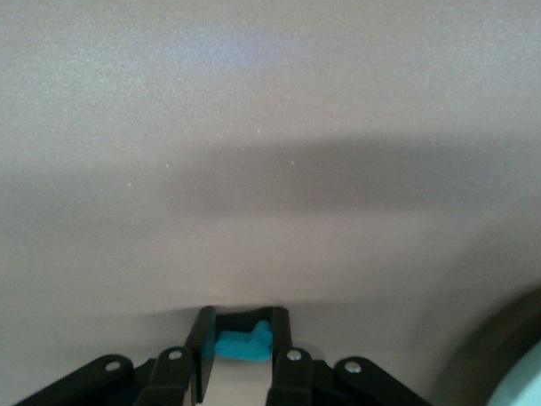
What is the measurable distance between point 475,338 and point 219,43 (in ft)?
0.563

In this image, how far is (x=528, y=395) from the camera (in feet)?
0.444

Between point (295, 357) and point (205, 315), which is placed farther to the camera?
point (205, 315)

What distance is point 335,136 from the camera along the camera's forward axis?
0.459ft

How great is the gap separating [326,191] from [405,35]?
6.7 centimetres

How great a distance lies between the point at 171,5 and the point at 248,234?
95mm

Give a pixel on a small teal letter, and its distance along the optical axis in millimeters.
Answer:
(244,347), 146 millimeters

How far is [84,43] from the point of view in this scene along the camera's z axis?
133 millimetres

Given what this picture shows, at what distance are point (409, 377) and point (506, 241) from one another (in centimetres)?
7.8

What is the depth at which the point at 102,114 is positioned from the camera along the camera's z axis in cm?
13.9

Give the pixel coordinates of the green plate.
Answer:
(525, 392)

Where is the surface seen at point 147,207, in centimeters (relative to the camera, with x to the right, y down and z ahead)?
(-5.3, 0.2, 14.8)

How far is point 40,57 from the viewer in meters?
0.135

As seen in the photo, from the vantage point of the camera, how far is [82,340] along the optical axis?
6.40 inches

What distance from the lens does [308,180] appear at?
144 millimetres

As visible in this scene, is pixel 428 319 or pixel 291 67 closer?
pixel 291 67

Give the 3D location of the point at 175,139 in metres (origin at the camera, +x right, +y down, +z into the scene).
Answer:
(-0.039, -0.026, 0.141)

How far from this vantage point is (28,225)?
0.150 metres
